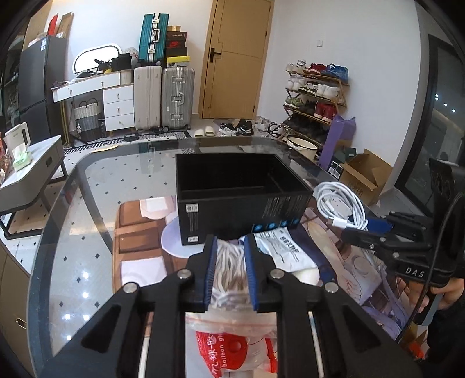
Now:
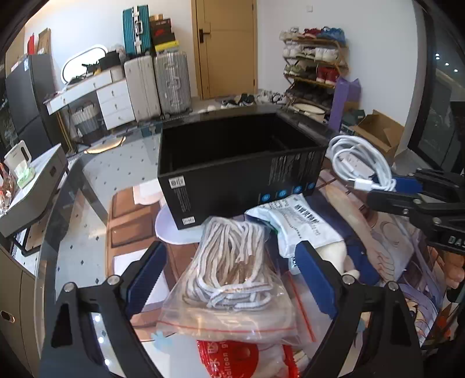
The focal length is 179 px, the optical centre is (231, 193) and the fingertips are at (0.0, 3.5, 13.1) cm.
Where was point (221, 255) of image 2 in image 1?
[224, 269]
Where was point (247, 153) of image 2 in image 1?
[244, 186]
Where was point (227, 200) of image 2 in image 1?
[226, 227]
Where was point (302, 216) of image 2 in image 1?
[286, 246]
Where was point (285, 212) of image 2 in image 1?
[273, 242]
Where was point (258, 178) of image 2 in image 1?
[254, 212]
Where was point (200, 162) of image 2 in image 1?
[206, 189]
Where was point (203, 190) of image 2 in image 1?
[211, 217]
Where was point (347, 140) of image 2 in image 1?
[331, 185]
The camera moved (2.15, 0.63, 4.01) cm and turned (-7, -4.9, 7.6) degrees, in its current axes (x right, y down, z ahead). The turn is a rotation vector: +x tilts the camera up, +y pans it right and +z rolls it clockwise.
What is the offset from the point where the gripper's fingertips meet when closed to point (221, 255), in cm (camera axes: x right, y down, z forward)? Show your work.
Same point in image 1: (224, 269)
Lens distortion: small
Corrected for the turn = (224, 269) rotated by (7, 4.9, -7.6) degrees = (248, 244)
Disparity in x = 248 − 221 = 27 px
Pixels from centre = 248 − 231 = 17 px
Depth = (focal length × move right − pixels from centre × move ahead) / disparity = (179 × 2.15 − 17 × 4.01) / 27 = (384.85 − 68.17) / 27 = 316.68 / 27 = 11.7 cm
Right of the camera ≈ -0.7 cm
Down from the camera ≈ 4.2 cm
From the fingertips = (right, down, depth) − fingertips = (-0.7, 4.2, 11.7) − (0.0, 3.5, 13.1) = (-0.7, 0.7, -1.4) cm
Would closing now pinch that exact spot? yes
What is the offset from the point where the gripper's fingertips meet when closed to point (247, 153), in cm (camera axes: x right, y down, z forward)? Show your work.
Same point in image 1: (244, 186)
Lens distortion: small
Corrected for the turn = (244, 186) rotated by (7, 4.9, -7.6) degrees = (257, 161)
Disparity in x = 257 − 247 = 10 px
Pixels from centre = 257 − 231 = 26 px
Depth = (focal length × move right − pixels from centre × move ahead) / disparity = (179 × 2.15 − 26 × 4.01) / 10 = (384.85 − 104.26) / 10 = 280.59 / 10 = 28.1 cm
Right of the camera = (x − centre x) × depth / focal length = (247 − 231) × 28.1 / 179 = 2.5 cm
Down from the camera = (y − centre y) × depth / focal length = (153 − 193) × 28.1 / 179 = -6.3 cm
From the fingertips = (right, down, depth) − fingertips = (2.5, -6.3, 28.1) − (0.0, 3.5, 13.1) = (2.5, -9.8, 15.0) cm
Would closing now pinch that exact spot? no
